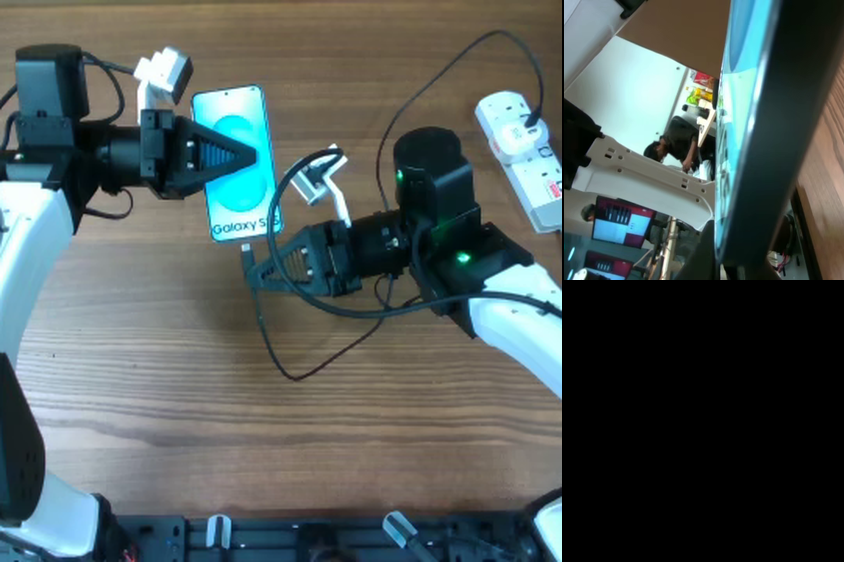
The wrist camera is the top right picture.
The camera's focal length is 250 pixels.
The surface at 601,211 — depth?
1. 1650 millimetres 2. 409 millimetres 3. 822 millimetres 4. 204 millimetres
1. 1650 millimetres
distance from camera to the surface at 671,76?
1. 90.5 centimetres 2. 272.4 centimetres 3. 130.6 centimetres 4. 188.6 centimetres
2. 272.4 centimetres
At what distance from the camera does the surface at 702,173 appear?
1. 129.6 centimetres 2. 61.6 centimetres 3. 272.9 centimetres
3. 272.9 centimetres
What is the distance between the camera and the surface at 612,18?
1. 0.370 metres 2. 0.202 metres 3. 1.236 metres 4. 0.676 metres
2. 0.202 metres
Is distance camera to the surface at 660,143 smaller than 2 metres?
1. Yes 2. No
2. No
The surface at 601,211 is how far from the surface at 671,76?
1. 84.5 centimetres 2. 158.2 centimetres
2. 158.2 centimetres
